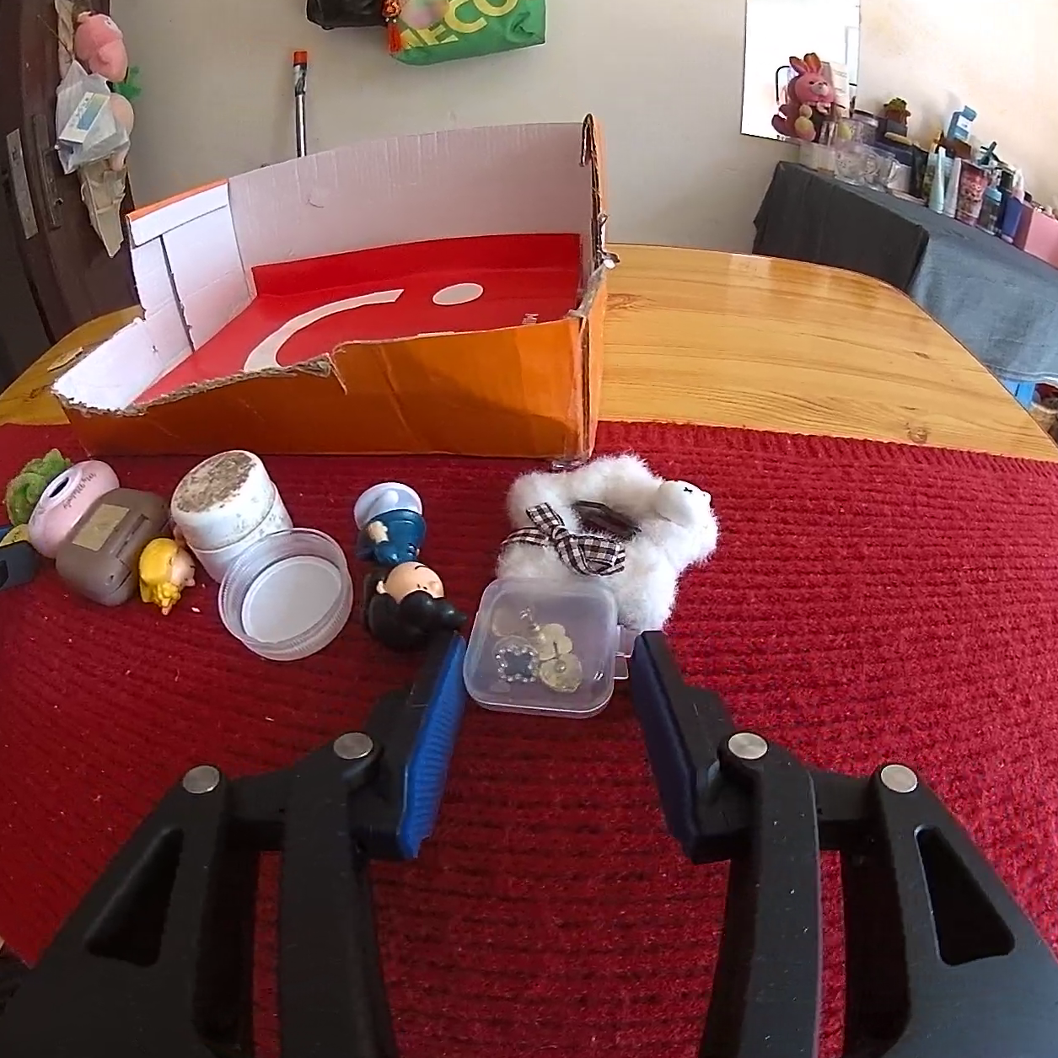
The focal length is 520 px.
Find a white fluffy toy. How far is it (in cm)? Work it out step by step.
Pixel: (674, 518)
Edges: (509, 494), (690, 565)
Span in pixels = √((690 − 509)² + (565 − 494)²) = 194 px
Real span ≈ 5.6 cm
Distance from the camera = focal length × real span / span in pixels = 520 × 5.6 / 194 = 15.0 cm
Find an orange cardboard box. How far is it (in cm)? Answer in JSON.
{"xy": [514, 388], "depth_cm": 15.7}
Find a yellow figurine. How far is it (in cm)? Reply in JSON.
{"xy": [163, 566], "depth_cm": 13.2}
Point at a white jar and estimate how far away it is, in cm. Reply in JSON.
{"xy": [223, 506], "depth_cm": 12.9}
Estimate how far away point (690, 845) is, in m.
0.063
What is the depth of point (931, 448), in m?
0.189
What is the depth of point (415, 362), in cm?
14.5
